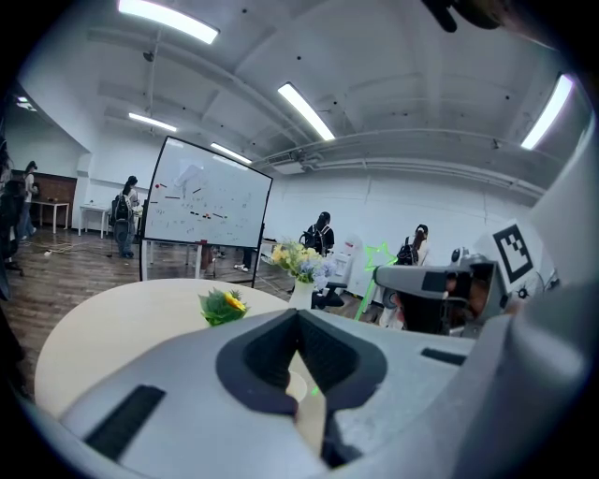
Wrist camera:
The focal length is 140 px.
Camera-to-whiteboard at (206,210) range?
[A] 117 centimeters
[B] 220 centimeters
=> [A] 117 centimeters
Check whether the distance from the camera to the point at (224,123) exceeds 180 centimeters.
[A] No
[B] Yes
=> [B] Yes
What's the distance from my viewpoint to the point at (357,144)?
[A] 260 centimeters
[B] 395 centimeters
=> [A] 260 centimeters
